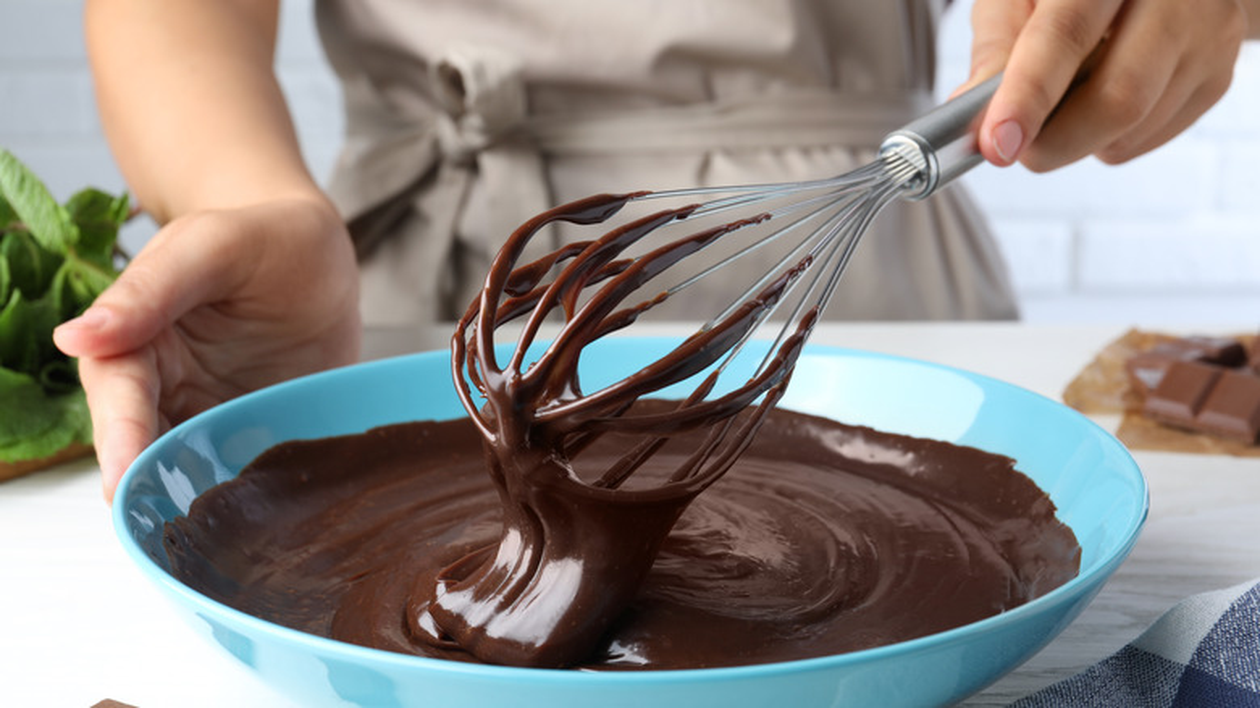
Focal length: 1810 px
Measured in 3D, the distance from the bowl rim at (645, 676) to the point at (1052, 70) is 11.8 inches.
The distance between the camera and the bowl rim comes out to 18.4 inches.
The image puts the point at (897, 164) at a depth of 24.8 inches.
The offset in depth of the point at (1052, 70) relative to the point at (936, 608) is 3.5 inches.
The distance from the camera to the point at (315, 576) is 23.5 inches.
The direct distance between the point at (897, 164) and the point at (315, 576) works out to 9.6 inches.
